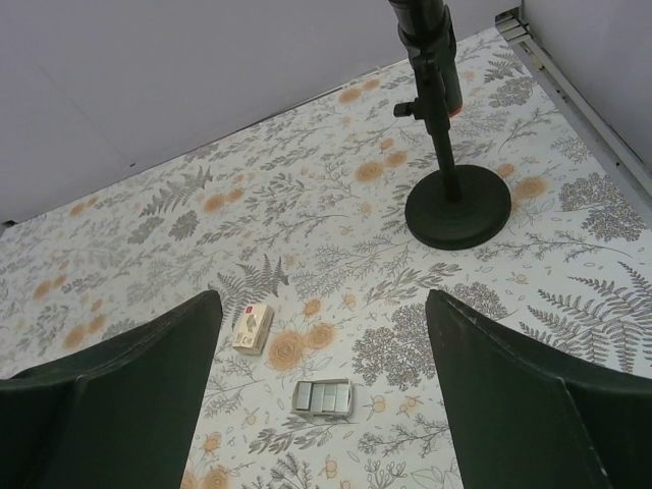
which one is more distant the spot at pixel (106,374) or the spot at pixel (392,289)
spot at pixel (392,289)
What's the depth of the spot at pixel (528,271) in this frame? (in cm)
38.1
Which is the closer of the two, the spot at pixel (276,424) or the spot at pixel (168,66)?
spot at pixel (276,424)
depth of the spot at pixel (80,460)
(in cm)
6.7
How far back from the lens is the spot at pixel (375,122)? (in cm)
60.8
